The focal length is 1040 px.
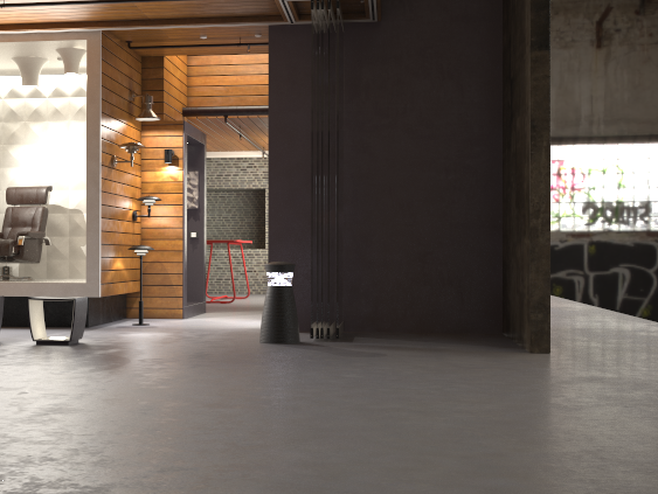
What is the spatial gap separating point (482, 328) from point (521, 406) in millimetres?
4911

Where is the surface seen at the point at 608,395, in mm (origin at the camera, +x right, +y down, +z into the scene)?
(1494, 799, 5743)

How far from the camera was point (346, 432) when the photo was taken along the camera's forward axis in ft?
14.5

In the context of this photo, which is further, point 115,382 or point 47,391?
point 115,382

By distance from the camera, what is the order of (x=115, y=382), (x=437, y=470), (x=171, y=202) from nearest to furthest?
1. (x=437, y=470)
2. (x=115, y=382)
3. (x=171, y=202)

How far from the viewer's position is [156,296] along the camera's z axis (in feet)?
39.1

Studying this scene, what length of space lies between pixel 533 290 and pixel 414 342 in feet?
4.25

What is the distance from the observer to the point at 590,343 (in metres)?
9.06

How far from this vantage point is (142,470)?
11.7 feet

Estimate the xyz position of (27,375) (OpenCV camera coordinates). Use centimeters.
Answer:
(-187, 80, 628)

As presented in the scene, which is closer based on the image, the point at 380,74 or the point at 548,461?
the point at 548,461

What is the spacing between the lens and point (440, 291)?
33.3 feet

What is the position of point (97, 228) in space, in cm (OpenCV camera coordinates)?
(-232, -19, 1022)

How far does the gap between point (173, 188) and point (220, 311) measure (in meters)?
2.37

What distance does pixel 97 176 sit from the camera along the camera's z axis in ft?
33.5

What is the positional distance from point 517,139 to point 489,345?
176 cm

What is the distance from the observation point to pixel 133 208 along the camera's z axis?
38.1 feet

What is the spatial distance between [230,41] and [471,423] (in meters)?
7.30

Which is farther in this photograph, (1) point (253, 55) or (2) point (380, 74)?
(1) point (253, 55)

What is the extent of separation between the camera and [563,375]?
262 inches

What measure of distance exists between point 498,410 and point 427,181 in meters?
5.25

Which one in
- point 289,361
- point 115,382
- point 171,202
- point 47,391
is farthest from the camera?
point 171,202

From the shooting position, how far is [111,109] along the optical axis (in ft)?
35.0
